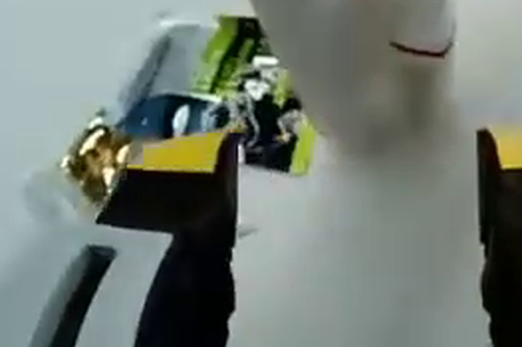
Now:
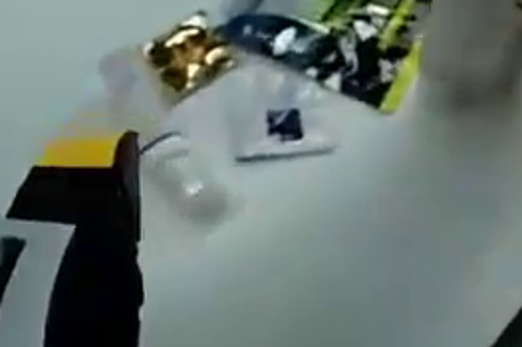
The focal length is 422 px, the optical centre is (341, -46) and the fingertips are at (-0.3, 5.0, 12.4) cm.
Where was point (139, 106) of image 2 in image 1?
[68, 227]
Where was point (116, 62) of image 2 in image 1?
[38, 186]
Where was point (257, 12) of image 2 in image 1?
[150, 96]
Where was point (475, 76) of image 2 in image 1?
[378, 118]
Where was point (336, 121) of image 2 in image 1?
[249, 197]
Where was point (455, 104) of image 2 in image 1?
[369, 149]
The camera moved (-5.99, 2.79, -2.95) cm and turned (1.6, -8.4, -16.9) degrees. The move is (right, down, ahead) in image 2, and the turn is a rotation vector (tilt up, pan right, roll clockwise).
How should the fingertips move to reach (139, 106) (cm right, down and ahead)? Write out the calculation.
In image 1: (68, 227)
Lens distortion: too large to triangulate
Depth ≈ 22.2 cm
Right of the camera ≈ -12.2 cm
Down from the camera ≈ 9.2 cm
Offset = (right, down, depth) - fingertips = (-12.2, 9.2, 22.2) - (-0.3, 5.0, 12.4) = (-11.9, 4.2, 9.8) cm
Between the fingers? no
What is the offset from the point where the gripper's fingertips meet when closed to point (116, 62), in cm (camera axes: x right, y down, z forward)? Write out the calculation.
In image 1: (38, 186)
Lens distortion: too large to triangulate
Depth ≈ 24.8 cm
Right of the camera ≈ -15.2 cm
Down from the camera ≈ 7.3 cm
Offset = (right, down, depth) - fingertips = (-15.2, 7.3, 24.8) - (-0.3, 5.0, 12.4) = (-14.9, 2.3, 12.4) cm
Between the fingers? no
